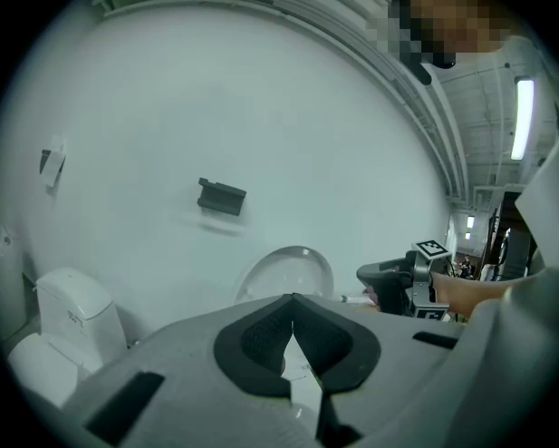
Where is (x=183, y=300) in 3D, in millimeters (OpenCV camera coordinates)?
(-437, 342, 501)

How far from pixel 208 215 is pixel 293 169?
414 millimetres

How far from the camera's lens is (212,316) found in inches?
2.80

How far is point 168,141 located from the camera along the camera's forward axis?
1.373 ft

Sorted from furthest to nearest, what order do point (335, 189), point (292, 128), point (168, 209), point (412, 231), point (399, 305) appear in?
point (412, 231) > point (335, 189) > point (292, 128) > point (168, 209) > point (399, 305)

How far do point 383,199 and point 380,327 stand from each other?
41.41 inches

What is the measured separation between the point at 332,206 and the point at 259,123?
525mm

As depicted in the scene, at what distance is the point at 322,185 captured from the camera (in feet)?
2.124

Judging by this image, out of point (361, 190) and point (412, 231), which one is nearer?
point (361, 190)

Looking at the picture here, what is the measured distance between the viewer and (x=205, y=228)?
512mm

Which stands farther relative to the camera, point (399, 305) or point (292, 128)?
point (292, 128)

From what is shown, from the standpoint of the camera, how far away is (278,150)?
561mm

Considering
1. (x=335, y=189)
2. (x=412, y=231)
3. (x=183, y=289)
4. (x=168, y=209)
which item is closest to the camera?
(x=168, y=209)

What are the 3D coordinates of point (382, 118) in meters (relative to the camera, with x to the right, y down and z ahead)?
(0.803, -0.847, 0.758)

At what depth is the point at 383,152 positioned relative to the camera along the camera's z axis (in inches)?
30.66

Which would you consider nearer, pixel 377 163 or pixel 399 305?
pixel 399 305

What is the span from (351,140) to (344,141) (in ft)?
0.216

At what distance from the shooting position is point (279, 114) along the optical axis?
1.772 ft

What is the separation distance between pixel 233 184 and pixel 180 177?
21.2 cm

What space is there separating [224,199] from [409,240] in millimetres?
1644

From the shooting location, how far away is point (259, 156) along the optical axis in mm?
542

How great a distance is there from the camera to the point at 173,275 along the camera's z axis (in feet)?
1.580

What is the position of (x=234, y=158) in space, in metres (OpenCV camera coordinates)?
(-0.184, -0.265, 0.512)
